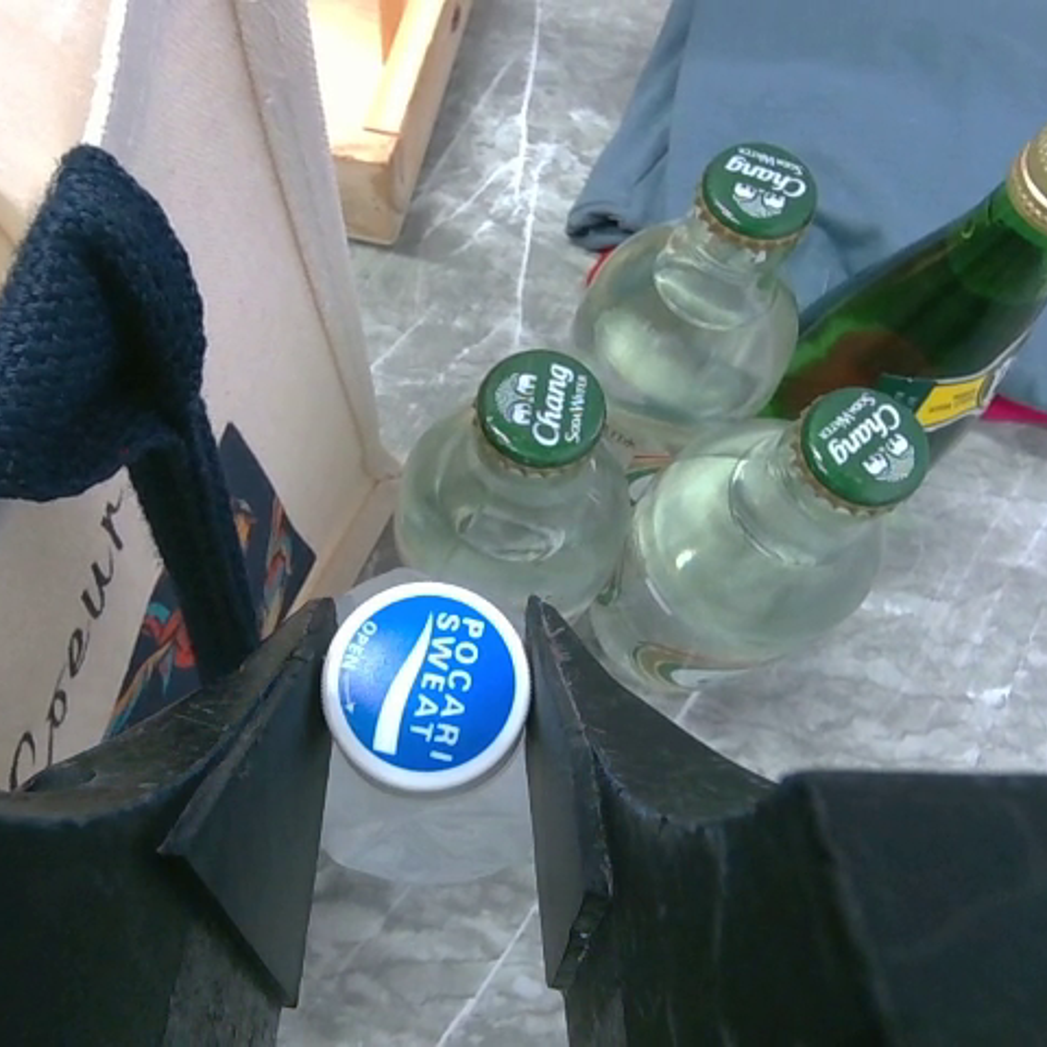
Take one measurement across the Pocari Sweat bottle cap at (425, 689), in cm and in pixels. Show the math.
Physical span ≈ 3.0 cm
Opposite edges: (425, 583), (425, 792)
Apparent span = 792 - 583 = 209 px
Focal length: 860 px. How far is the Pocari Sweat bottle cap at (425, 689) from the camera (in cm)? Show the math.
Depth = focal length * physical span / apparent span = 860 * 3.0 / 209 = 12.3 cm
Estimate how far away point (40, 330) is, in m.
0.077
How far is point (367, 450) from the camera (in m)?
0.317
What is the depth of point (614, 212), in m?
0.355
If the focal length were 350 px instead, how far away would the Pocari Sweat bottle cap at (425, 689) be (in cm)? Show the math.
Depth = focal length * physical span / apparent span = 350 * 3.0 / 209 = 5.0 cm
